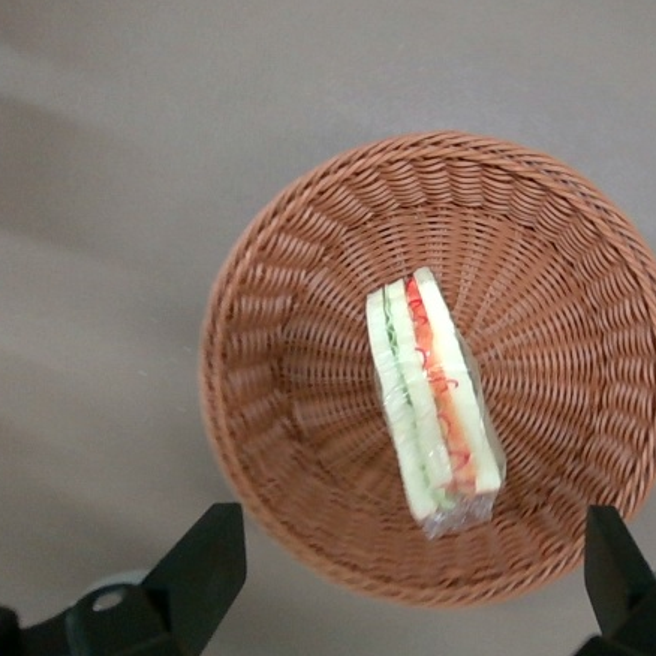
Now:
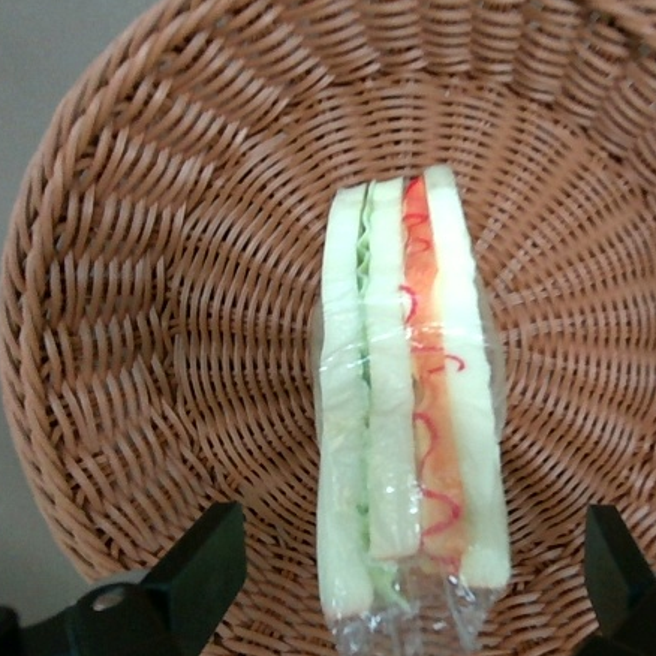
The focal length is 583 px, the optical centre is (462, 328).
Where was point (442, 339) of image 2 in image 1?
[443, 372]
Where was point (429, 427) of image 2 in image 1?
[446, 420]
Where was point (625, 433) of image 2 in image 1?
[580, 395]
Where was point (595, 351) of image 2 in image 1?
[546, 349]
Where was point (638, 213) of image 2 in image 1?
[553, 257]
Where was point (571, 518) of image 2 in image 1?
[561, 456]
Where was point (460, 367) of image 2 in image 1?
[456, 385]
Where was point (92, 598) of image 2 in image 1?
on the gripper
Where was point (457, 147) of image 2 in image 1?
[430, 248]
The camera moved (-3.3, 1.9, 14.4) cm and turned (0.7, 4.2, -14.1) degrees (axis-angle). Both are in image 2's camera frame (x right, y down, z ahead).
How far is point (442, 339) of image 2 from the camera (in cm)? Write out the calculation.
In image 1: (443, 372)
Lens distortion: small
Without the rotation = (443, 372) rotated by (-0.7, -4.2, 14.1) degrees = (389, 368)
Parallax in x = 389 − 442 = -53 px
Pixels from centre = 389 − 462 = -73 px
Depth = (focal length × move right − pixels from centre × move ahead) ÷ parallax = (583 × (-3.3) − (-73) × 14.4) ÷ (-53) = (-1923.9 − (-1051.2)) ÷ (-53) = -872.7 ÷ (-53) = 16.5 cm
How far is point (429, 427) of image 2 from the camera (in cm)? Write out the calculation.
In image 1: (446, 420)
Lens distortion: small
Without the rotation = (446, 420) rotated by (-0.7, -4.2, 14.1) degrees = (380, 416)
Parallax in x = 380 − 429 = -49 px
Pixels from centre = 380 − 462 = -82 px
Depth = (focal length × move right − pixels from centre × move ahead) ÷ parallax = (583 × (-3.3) − (-82) × 14.4) ÷ (-49) = (-1923.9 − (-1180.8)) ÷ (-49) = -743.1 ÷ (-49) = 15.2 cm
